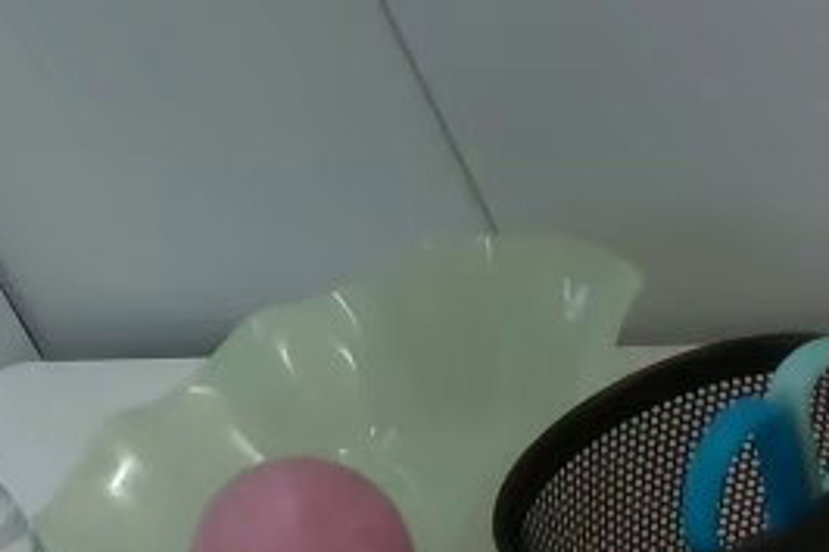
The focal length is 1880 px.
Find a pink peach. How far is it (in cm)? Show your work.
Location: (278, 544)
Endpoints: (191, 546), (393, 508)
Size in pixels = √((393 - 191)² + (546 - 508)²) = 206 px
True size ≈ 6.1 cm
Distance = focal length × true size / size in pixels = 1880 × 6.1 / 206 = 55.7 cm
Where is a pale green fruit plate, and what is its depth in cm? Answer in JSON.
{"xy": [453, 360], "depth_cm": 65.9}
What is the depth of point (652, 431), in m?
0.402
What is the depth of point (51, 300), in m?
0.994
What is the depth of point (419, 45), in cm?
67.1
